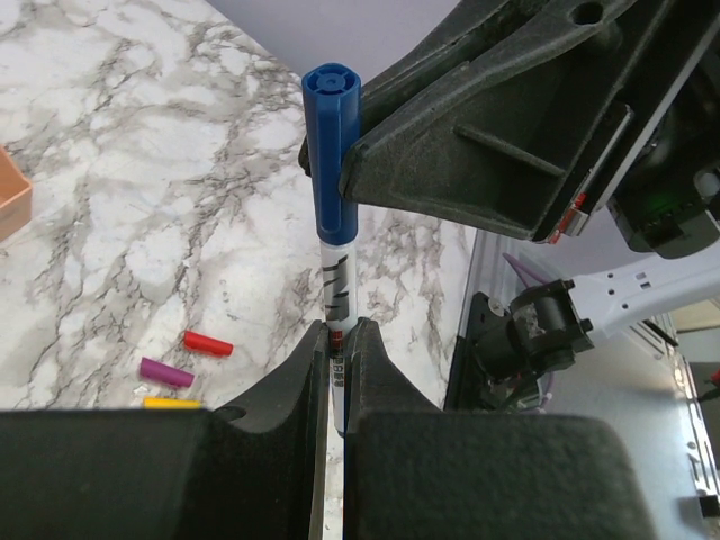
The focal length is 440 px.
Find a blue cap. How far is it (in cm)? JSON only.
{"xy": [331, 87], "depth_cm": 9.2}
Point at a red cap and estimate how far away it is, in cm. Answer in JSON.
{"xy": [196, 342], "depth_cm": 36.2}
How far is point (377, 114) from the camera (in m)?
0.107
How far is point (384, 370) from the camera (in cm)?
9.9
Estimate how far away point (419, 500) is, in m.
0.030
